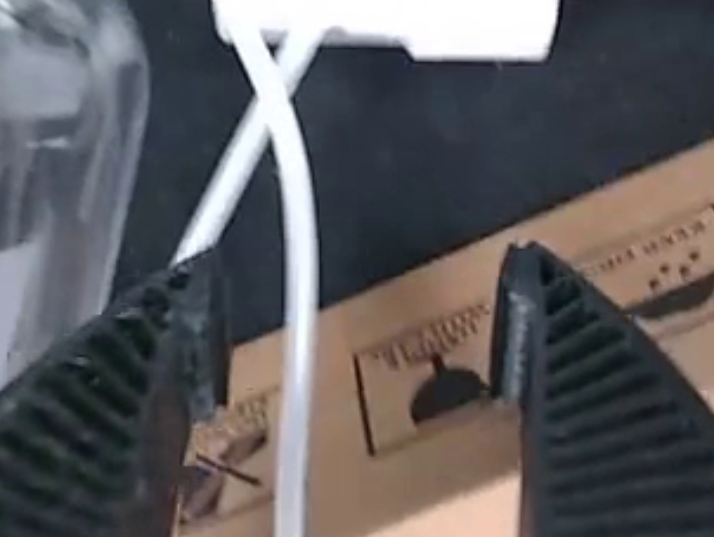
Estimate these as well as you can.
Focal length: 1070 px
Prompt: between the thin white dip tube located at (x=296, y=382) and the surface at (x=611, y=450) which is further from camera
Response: thin white dip tube located at (x=296, y=382)

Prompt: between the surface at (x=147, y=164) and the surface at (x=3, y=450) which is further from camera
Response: surface at (x=147, y=164)

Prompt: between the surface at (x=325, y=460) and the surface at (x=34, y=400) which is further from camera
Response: surface at (x=325, y=460)

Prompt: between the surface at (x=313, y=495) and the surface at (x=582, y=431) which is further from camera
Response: surface at (x=313, y=495)

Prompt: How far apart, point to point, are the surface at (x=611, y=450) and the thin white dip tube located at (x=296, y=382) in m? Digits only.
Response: 0.062

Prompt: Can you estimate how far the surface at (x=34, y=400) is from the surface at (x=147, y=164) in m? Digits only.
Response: 0.058

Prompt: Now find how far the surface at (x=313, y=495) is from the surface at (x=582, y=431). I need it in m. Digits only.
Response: 0.044

